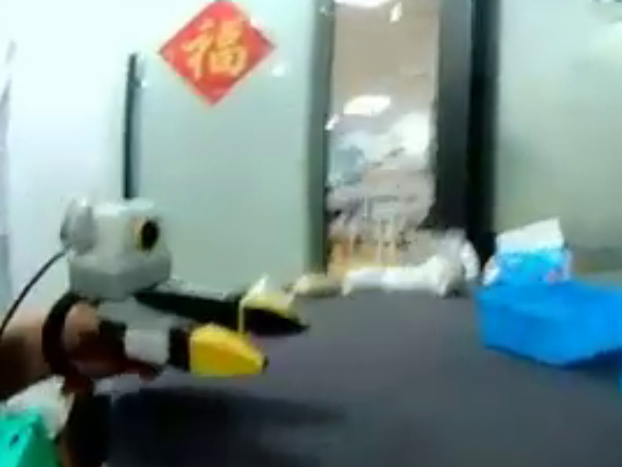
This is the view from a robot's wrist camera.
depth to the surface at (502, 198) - 0.93 meters.
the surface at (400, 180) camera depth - 1.80 meters.
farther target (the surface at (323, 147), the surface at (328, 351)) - The surface at (323, 147).
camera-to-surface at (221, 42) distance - 1.78 meters.
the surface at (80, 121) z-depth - 1.68 meters.
